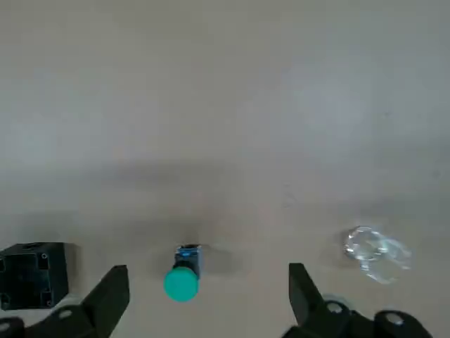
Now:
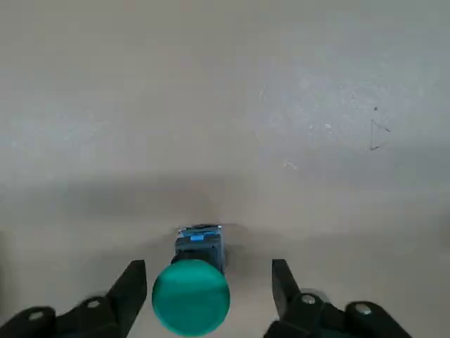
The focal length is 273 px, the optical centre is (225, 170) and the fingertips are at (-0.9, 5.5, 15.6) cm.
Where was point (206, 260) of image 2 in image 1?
[191, 267]
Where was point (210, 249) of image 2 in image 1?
[193, 261]
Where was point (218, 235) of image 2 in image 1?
[197, 253]
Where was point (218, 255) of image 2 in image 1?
[197, 266]
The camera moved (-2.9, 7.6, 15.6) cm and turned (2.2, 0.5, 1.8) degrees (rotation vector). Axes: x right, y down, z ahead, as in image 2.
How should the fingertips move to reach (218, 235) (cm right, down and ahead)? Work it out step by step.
Match in image 1: (197, 253)
Lens distortion: small
With the camera's turn undone = (197, 253) rotated by (-2.2, -0.5, -1.8) degrees = (197, 266)
Disparity in y = 266 − 235 = 31 px
Pixels from centre = 266 − 170 = 96 px
Depth = (focal length × move down − pixels from centre × move ahead) ÷ disparity = (273 × 7.6 − 96 × 15.6) ÷ 31 = (2074.8 − 1497.6) ÷ 31 = 577.2 ÷ 31 = 18.6 cm
Right of the camera = (x − centre x) × depth ÷ focal length = (218 − 225) × 18.6 ÷ 273 = -0.5 cm
Down from the camera = (y − centre y) × depth ÷ focal length = (235 − 170) × 18.6 ÷ 273 = 4.4 cm
Offset = (right, down, depth) − fingertips = (-0.5, 4.4, 18.6) − (-0.9, 5.5, 15.6) = (0.4, -1.1, 3.0) cm
Between the fingers? no
